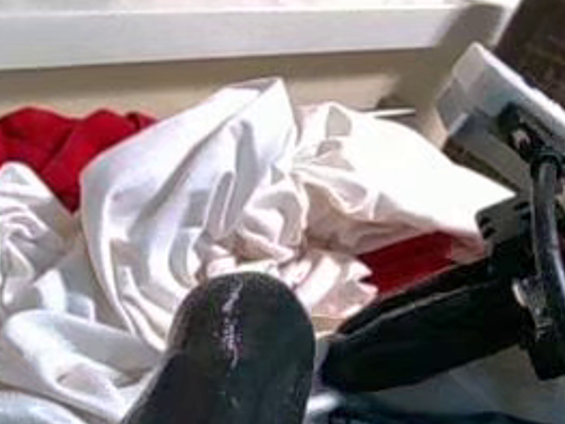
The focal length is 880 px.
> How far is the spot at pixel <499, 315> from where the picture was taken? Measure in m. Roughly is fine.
Approx. 0.27 meters
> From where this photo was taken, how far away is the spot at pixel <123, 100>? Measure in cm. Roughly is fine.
Approx. 67 centimeters
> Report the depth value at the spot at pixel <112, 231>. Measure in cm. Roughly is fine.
Approx. 37 centimeters
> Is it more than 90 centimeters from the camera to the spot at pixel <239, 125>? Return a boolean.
False
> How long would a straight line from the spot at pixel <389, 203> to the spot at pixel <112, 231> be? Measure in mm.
Approx. 138 millimeters
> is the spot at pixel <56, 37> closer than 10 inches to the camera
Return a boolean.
False
